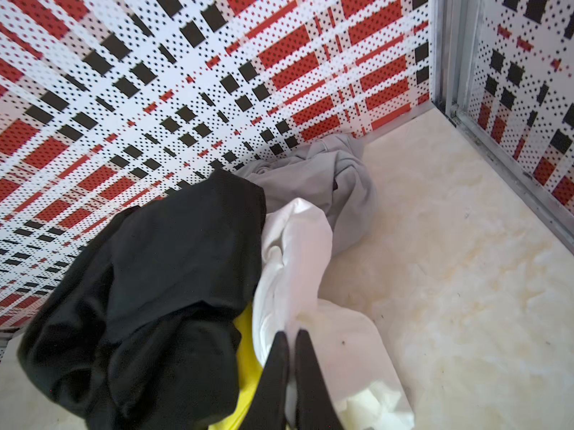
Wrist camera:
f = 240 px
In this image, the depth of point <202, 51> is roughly 294 mm.
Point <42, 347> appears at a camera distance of 189 mm.
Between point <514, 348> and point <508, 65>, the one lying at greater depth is point <508, 65>.
